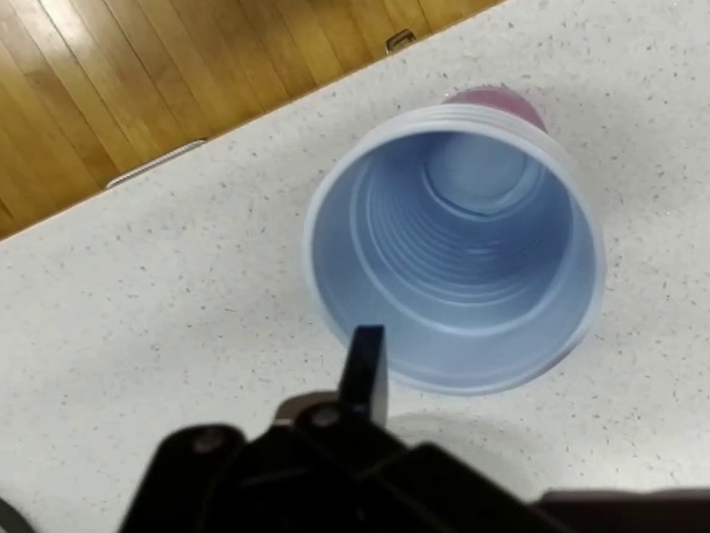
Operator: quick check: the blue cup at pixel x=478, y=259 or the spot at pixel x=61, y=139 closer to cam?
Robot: The blue cup at pixel x=478, y=259.
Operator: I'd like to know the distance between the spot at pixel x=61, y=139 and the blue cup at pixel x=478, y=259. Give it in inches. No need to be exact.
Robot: Approximately 54 in.
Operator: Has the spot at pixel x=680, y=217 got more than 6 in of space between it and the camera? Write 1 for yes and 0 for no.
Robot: 1
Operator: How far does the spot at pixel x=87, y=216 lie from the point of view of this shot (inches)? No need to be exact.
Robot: Approximately 16 in.
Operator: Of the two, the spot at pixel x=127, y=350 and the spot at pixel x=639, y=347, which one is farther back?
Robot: The spot at pixel x=127, y=350.
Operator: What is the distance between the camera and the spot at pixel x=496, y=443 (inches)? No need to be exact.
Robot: Approximately 16 in.
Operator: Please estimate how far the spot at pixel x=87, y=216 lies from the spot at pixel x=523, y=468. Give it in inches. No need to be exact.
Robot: Approximately 12 in.
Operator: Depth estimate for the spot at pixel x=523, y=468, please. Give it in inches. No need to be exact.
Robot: Approximately 16 in.
